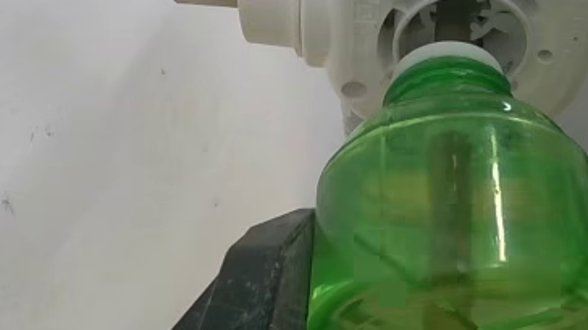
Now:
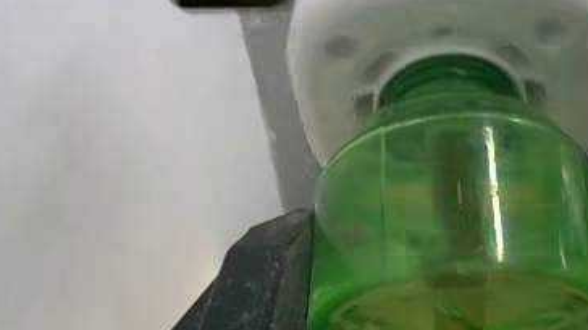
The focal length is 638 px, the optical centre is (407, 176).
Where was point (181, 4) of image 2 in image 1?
moved
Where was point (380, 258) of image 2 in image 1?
moved
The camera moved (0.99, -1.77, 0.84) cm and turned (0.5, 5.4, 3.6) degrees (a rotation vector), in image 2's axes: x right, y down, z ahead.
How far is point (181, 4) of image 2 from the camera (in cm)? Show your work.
Same point in image 1: it moved, so can't triangulate
Estimated depth: about 19.5 cm
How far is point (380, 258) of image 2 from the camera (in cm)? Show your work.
Same point in image 1: it moved, so can't triangulate
Estimated depth: about 7.8 cm
